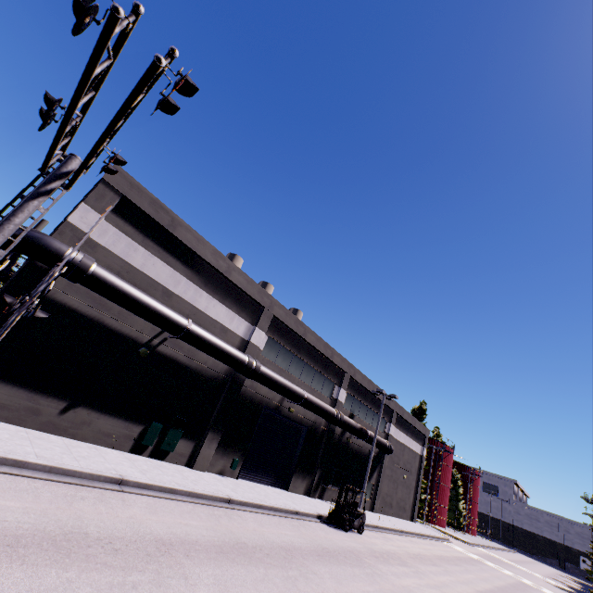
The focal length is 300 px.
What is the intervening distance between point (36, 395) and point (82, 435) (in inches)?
97.8

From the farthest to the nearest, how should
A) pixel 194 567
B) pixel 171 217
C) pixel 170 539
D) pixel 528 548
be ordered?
pixel 528 548, pixel 171 217, pixel 170 539, pixel 194 567

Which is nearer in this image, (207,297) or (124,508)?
(124,508)

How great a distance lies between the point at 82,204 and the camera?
12578 millimetres

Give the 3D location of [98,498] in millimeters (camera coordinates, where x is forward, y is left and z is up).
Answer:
(8406, 5609, -5740)

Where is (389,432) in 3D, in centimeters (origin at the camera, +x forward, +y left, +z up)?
(3203, -1006, -1466)

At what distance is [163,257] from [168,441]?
9.27 m

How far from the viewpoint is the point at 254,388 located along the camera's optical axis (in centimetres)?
1914

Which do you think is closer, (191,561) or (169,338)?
(191,561)

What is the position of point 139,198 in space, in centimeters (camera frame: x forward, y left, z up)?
(1421, 753, 469)

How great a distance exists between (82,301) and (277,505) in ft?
44.3

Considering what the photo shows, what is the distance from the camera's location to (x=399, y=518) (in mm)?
33438

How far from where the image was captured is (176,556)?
23.1 feet

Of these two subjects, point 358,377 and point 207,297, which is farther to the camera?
point 358,377

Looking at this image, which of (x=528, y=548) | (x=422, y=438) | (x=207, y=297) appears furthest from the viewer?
(x=528, y=548)

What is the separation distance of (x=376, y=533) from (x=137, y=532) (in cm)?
1930

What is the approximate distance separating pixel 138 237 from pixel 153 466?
34.5ft

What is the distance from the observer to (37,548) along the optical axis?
538cm

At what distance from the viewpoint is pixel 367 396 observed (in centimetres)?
2942

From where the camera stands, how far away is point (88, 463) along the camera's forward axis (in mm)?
10039

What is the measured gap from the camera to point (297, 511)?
15969mm

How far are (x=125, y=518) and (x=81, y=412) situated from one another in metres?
6.43

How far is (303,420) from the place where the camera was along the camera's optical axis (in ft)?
73.6
